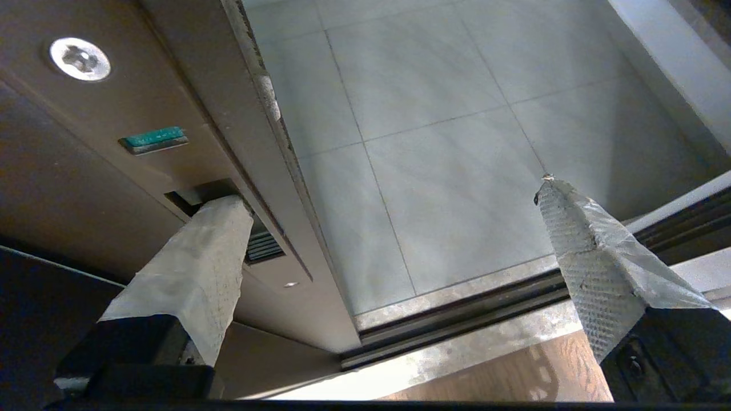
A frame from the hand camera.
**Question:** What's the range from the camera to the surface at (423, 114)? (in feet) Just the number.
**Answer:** 4.5

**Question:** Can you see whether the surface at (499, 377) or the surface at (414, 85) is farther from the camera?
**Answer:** surface at (414, 85)

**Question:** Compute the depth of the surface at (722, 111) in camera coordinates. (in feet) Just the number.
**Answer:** 4.0

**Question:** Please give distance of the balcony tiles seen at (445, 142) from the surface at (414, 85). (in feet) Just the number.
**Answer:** 0.9

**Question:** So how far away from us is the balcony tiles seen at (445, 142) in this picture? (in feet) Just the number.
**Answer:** 4.3

